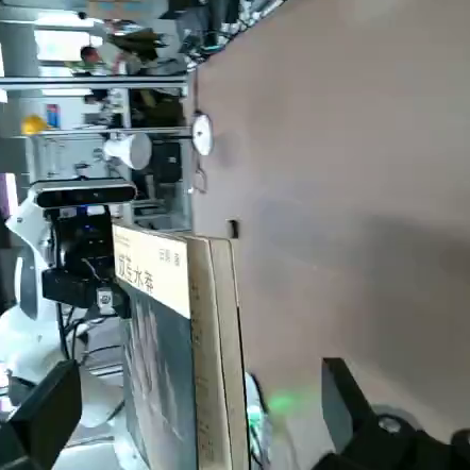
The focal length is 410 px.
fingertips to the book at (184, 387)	0.144 m
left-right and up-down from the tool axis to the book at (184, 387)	left: 0.021 m; down: 0.078 m
